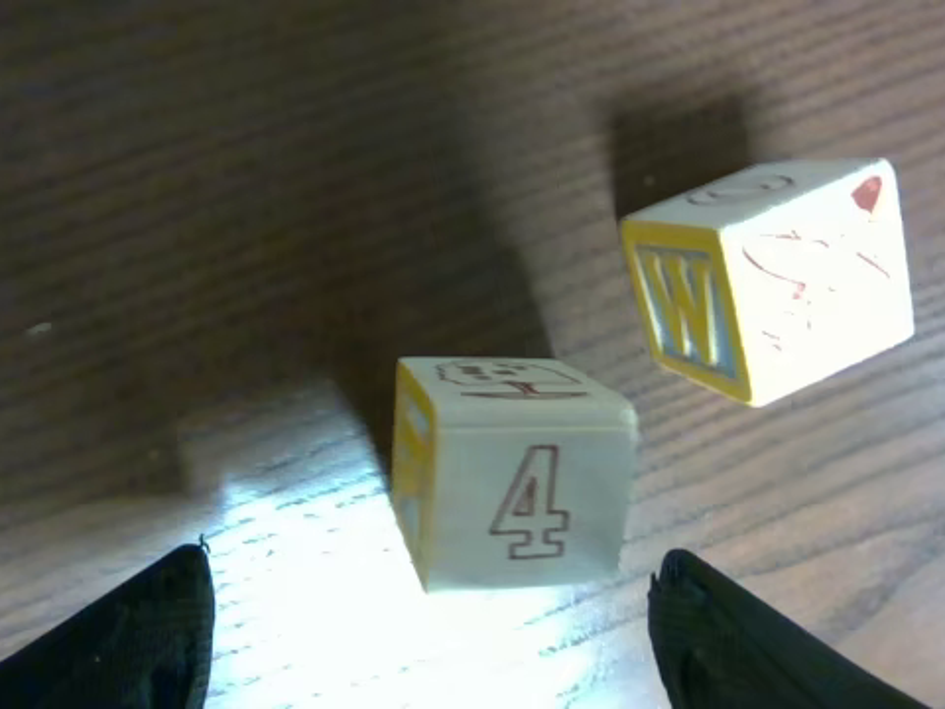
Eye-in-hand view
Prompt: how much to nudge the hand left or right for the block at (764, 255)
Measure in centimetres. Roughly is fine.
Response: 5 centimetres right

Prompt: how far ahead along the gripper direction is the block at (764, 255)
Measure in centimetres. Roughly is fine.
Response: about 2 centimetres

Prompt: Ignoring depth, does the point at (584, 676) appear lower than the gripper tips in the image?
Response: yes

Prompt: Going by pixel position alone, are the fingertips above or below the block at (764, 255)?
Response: below

